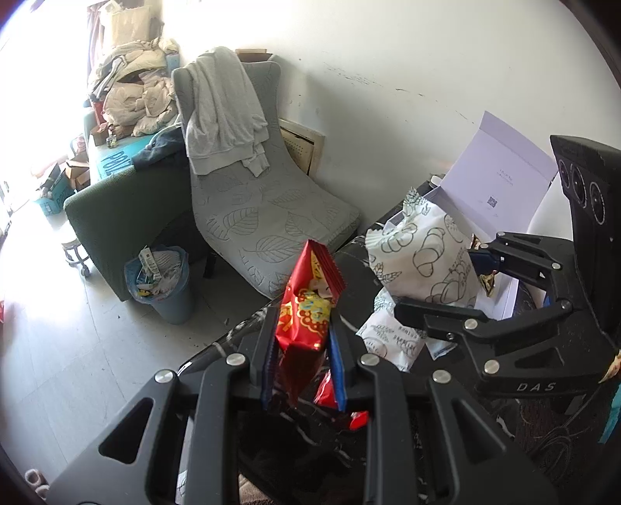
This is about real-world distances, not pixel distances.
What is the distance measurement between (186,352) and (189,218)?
1.847 feet

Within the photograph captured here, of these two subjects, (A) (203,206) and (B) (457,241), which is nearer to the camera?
(B) (457,241)

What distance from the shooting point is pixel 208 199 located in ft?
2.31

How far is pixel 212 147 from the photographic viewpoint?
25.76 inches

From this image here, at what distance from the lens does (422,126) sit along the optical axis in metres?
0.58

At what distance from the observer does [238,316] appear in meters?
1.01

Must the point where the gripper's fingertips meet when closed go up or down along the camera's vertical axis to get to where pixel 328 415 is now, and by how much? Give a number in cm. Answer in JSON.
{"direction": "down", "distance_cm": 12.2}

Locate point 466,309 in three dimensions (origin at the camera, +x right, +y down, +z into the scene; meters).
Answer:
(0.085, 0.032, 0.100)

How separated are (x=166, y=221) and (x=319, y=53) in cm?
87.3

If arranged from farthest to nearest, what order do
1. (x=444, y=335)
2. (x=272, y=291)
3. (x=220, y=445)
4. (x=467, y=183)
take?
(x=272, y=291) > (x=467, y=183) > (x=444, y=335) > (x=220, y=445)

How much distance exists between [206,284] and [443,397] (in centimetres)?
116.7

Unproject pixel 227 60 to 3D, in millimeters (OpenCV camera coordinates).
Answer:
(-251, -624, 578)

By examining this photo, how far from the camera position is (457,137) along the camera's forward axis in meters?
0.52

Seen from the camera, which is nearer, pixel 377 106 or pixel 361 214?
pixel 377 106

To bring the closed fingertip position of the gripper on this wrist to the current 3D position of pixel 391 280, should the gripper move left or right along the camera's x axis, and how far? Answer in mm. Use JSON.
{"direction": "right", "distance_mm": 49}

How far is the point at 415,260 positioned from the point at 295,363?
0.255ft

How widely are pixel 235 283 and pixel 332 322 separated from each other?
108.8 cm

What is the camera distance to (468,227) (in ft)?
1.29

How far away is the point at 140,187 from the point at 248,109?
46.4 cm

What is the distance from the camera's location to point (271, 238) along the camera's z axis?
720 millimetres

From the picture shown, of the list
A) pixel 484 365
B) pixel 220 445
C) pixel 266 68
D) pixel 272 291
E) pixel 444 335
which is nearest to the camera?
pixel 220 445

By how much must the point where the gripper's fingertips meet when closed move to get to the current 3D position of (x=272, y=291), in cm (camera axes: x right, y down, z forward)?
(-8.3, 8.0, 51.2)

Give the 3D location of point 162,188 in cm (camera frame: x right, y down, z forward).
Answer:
(-50.3, -21.7, 72.6)

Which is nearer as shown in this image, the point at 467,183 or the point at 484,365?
the point at 484,365

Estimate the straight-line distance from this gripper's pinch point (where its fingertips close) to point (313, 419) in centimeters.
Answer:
13.4

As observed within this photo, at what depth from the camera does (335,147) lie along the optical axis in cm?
85.7

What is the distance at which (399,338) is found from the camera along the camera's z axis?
0.660 feet
